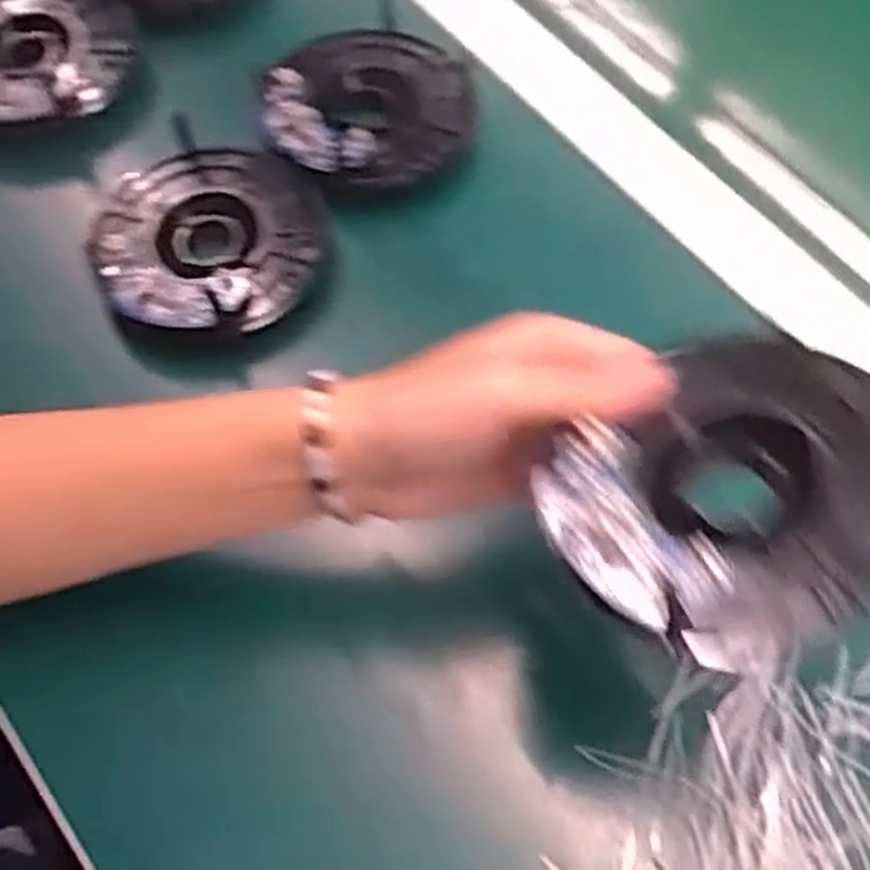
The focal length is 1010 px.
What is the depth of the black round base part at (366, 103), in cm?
47.8
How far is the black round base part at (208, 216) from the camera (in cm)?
44.5
